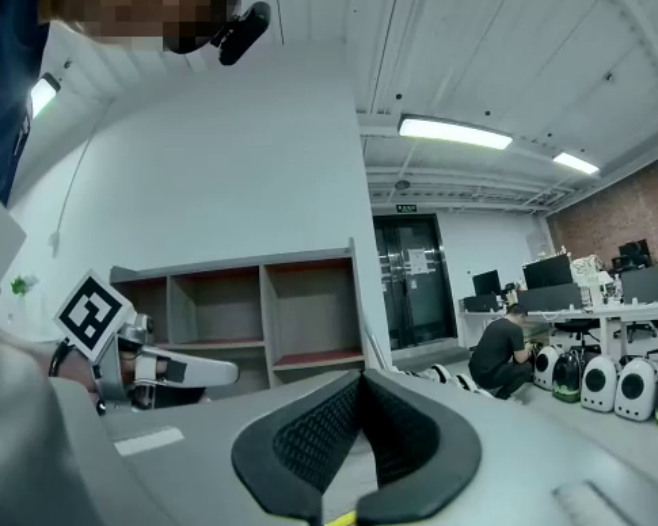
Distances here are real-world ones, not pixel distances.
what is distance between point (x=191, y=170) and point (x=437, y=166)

286 cm

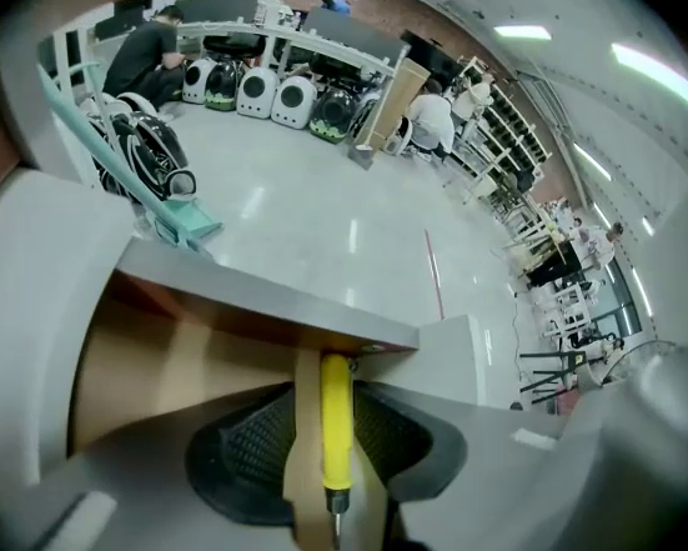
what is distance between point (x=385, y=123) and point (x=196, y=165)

142 cm

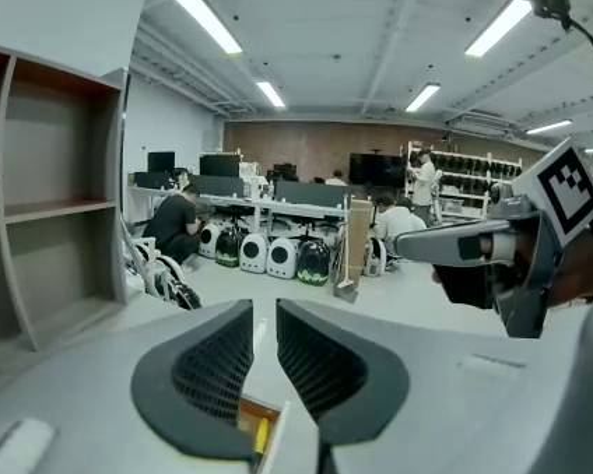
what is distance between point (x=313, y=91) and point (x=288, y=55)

146 cm

